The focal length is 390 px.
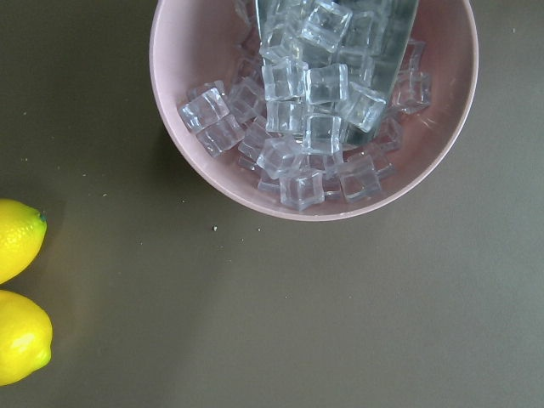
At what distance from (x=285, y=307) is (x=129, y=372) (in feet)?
0.48

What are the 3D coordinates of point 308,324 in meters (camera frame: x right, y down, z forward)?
(0.031, 0.104, 0.338)

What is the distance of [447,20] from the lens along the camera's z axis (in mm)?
254

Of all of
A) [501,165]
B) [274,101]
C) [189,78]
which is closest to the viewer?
[274,101]

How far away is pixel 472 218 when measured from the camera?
335mm

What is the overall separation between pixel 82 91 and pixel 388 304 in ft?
1.05

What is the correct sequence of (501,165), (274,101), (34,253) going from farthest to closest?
1. (501,165)
2. (34,253)
3. (274,101)

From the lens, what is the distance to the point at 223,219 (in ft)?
1.11

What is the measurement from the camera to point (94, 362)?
340 mm

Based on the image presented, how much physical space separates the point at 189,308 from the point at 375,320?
15.9cm

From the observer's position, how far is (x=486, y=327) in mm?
336

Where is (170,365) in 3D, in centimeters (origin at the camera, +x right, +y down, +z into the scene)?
(-8.9, 14.0, 33.9)

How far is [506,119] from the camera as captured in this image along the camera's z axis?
0.33 metres

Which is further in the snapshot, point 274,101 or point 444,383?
point 444,383

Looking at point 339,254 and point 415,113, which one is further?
point 339,254

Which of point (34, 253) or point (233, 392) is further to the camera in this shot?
point (233, 392)

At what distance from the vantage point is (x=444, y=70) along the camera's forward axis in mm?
265

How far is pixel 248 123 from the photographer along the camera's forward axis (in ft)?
0.93

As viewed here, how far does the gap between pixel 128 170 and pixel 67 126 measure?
0.07 metres

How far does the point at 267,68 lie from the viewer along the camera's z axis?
25.1cm

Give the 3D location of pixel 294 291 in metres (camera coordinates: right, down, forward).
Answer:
(0.018, 0.077, 0.337)

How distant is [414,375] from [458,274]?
0.10m

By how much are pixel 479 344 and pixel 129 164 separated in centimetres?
33.8
